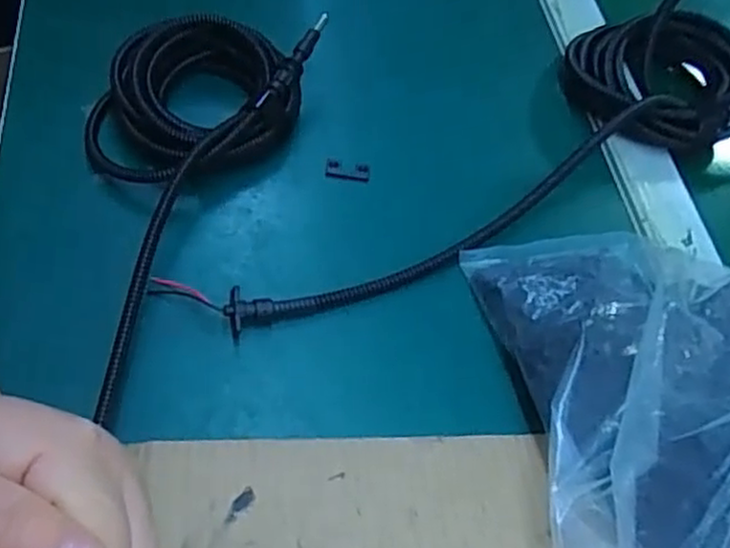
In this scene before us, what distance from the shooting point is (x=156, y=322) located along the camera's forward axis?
1.255 feet

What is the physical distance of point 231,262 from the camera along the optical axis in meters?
0.412

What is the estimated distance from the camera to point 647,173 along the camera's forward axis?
0.504 metres

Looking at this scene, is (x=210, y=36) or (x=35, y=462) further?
(x=210, y=36)

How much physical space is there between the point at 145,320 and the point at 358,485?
142 mm

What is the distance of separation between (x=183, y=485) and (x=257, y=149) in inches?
8.32

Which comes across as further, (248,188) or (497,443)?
(248,188)

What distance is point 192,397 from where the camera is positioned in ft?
1.192

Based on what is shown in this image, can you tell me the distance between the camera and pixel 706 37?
1.768 feet

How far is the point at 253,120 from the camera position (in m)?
0.435

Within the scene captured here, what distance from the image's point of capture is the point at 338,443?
36.8 centimetres

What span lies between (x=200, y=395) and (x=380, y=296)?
4.68 inches

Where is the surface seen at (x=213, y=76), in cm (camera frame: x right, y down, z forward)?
(-11.0, -14.1, 49.3)

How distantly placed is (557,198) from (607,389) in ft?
0.503

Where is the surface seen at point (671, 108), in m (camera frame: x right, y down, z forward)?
(0.191, -0.107, 0.491)

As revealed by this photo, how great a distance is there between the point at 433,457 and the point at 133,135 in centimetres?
26.4

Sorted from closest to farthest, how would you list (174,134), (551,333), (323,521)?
(323,521) → (551,333) → (174,134)

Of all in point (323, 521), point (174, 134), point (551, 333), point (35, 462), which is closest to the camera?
point (35, 462)

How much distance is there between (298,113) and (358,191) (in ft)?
0.241

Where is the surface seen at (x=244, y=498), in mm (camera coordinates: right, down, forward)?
(-61, 109, 343)

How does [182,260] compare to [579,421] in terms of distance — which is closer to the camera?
[579,421]

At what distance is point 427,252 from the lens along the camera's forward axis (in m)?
0.435

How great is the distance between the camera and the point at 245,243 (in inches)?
16.65
